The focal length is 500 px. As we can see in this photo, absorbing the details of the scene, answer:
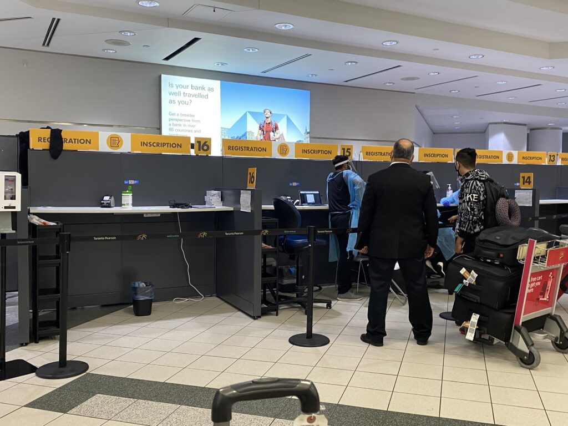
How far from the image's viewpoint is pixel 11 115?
6.95 m

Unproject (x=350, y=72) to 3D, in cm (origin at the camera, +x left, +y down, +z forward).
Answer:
(-110, -233, 829)

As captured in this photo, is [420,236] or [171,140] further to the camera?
[171,140]

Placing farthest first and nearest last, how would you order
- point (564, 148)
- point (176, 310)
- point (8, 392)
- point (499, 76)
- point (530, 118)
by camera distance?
point (564, 148) → point (530, 118) → point (499, 76) → point (176, 310) → point (8, 392)

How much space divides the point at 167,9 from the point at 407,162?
137 inches

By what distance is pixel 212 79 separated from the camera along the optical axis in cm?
819

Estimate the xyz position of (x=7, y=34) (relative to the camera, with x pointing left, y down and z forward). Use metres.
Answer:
(3.42, -2.21, 6.17)

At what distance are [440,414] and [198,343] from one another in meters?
1.87

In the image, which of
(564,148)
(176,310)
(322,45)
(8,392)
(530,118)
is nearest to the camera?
(8,392)

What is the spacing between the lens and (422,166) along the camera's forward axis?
6.86 metres

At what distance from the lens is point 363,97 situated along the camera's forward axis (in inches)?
376

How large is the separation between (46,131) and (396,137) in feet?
22.9

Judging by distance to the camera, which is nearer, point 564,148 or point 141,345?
point 141,345

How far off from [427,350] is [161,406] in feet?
6.38

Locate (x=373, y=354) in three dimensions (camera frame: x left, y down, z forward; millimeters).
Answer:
(-633, 997, 3525)

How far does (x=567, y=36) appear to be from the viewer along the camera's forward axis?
7355 mm

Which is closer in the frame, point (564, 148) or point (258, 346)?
point (258, 346)

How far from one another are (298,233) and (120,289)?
2.09 metres

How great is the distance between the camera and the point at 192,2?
5363mm

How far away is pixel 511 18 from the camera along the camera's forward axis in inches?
259

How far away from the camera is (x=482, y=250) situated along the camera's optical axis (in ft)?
11.5

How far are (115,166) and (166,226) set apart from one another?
2.55ft

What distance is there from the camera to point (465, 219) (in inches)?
158
